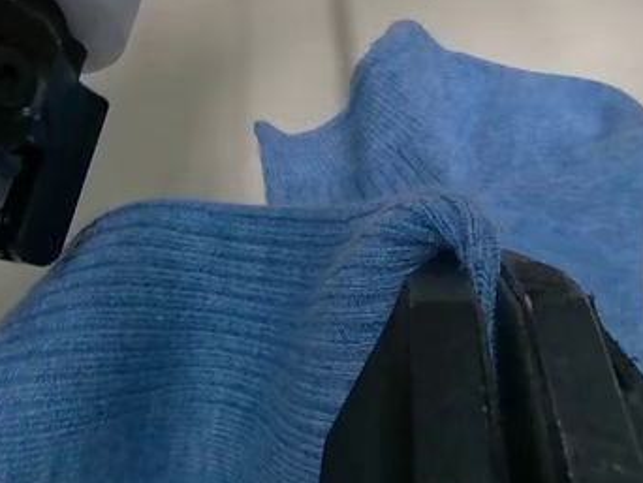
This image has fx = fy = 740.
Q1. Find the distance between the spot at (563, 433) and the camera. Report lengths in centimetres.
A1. 6.1 centimetres

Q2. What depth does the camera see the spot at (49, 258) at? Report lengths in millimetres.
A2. 108 millimetres

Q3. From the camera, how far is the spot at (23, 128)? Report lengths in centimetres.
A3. 9.4 centimetres

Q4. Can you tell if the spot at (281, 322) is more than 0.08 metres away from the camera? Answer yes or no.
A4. Yes

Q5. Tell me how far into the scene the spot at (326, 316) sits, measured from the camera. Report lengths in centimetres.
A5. 10.4 centimetres

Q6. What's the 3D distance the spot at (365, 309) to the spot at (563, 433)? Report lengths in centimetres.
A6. 4.0 centimetres

